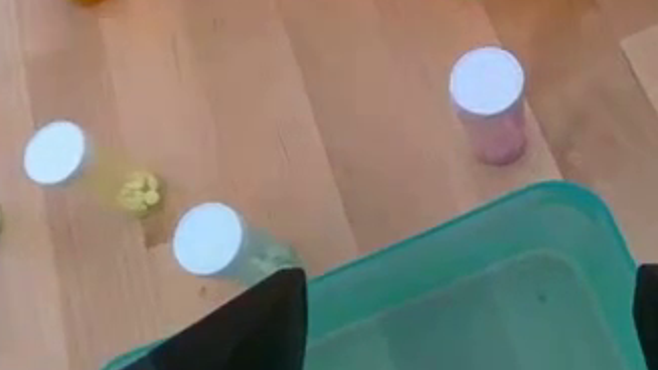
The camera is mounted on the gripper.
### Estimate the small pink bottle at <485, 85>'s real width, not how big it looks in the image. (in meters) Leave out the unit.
0.023

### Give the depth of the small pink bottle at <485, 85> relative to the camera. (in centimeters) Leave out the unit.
23.0

